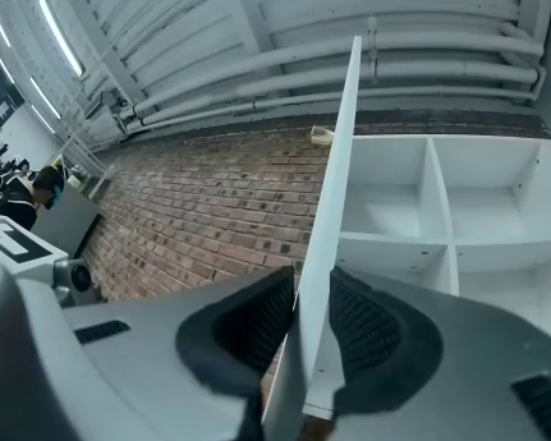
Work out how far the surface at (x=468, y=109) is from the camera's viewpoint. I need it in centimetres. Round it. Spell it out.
Sixty-five centimetres
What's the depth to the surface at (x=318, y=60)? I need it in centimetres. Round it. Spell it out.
Eighty-five centimetres
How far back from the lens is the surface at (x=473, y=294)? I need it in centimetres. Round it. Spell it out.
Thirty-seven centimetres
